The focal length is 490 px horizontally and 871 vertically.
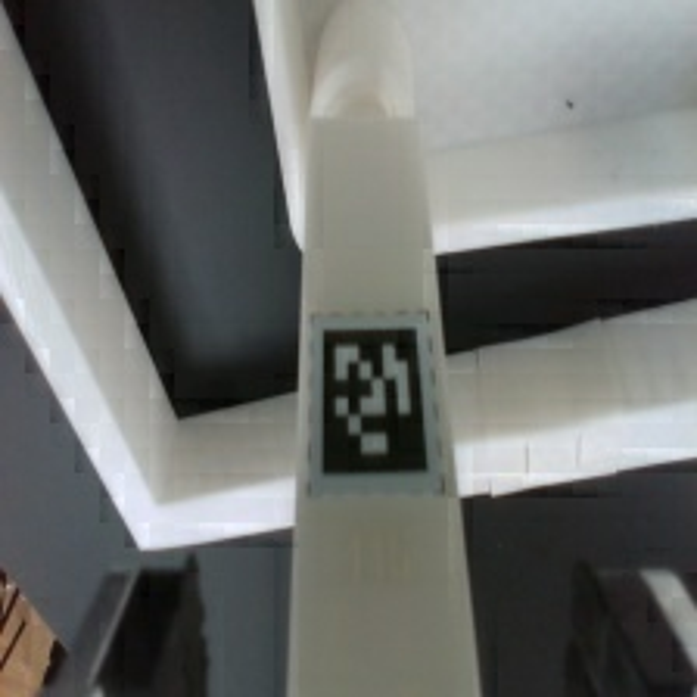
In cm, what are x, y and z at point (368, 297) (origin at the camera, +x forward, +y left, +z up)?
(11.3, -0.4, 0.6)

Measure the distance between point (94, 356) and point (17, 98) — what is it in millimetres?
60

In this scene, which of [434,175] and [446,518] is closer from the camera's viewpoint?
[446,518]

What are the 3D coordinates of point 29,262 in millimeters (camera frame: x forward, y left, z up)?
(178, 117, 16)

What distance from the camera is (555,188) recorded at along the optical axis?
165 millimetres

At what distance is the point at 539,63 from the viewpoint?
6.62 inches

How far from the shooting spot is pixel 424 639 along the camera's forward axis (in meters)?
0.09

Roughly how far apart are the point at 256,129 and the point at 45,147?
0.258 feet

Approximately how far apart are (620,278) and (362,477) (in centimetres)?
15.8

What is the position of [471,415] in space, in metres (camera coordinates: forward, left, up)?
(0.213, -0.051, -0.018)

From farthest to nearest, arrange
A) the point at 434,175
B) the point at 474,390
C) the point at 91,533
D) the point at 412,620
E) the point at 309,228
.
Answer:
the point at 91,533, the point at 474,390, the point at 434,175, the point at 309,228, the point at 412,620

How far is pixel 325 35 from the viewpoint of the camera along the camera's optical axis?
166 mm

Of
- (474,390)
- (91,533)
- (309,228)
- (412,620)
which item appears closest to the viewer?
(412,620)

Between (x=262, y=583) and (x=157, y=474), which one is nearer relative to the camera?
(x=157, y=474)

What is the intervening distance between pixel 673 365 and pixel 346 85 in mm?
147

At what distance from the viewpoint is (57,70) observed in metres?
0.18

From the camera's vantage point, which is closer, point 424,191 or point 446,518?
point 446,518

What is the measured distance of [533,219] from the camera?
0.16 meters

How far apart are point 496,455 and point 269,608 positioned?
0.18 metres

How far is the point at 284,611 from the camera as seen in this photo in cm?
33.1

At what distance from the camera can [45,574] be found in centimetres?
32.8

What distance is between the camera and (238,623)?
1.117 feet

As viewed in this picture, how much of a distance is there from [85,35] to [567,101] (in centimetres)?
17.1
